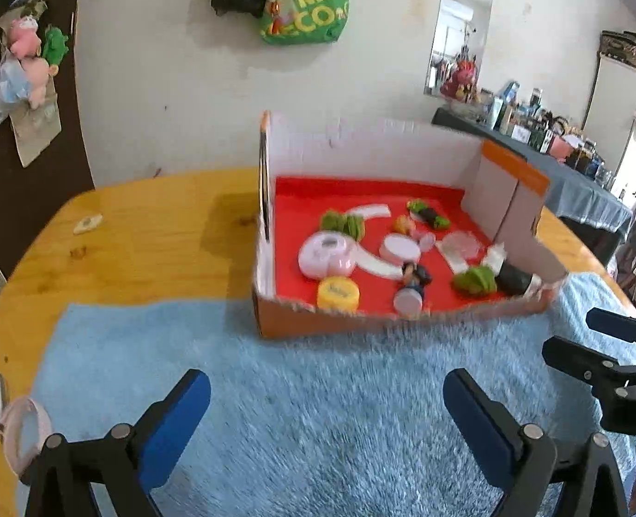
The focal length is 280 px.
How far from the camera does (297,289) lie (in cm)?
24.9

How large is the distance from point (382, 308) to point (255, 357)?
112 mm

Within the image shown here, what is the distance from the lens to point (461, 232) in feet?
1.15

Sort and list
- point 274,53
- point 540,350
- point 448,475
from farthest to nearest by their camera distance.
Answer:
point 274,53 → point 540,350 → point 448,475

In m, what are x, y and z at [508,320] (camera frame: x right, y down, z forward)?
(0.191, 0.058, 0.233)

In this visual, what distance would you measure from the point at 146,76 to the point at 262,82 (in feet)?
1.80

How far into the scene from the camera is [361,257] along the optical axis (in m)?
0.28

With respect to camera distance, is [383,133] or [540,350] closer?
[540,350]

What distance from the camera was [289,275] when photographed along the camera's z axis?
10.29 inches

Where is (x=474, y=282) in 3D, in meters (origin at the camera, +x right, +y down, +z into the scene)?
(0.154, 0.021, 0.248)

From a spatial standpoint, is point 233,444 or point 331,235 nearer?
point 233,444

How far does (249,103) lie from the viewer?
111.8 cm

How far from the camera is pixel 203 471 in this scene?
0.416ft

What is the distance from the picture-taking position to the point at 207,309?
223mm

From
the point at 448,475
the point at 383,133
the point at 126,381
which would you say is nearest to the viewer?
the point at 448,475

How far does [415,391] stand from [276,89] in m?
1.27

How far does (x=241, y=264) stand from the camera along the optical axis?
27.9 centimetres

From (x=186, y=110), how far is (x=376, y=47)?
35.13 inches

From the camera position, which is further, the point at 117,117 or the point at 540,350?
the point at 117,117

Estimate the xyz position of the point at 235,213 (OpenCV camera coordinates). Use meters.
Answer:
(-0.106, -0.059, 0.355)

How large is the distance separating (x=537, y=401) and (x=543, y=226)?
16.99 inches

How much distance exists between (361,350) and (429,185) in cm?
27.7

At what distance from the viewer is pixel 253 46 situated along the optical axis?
0.95 metres
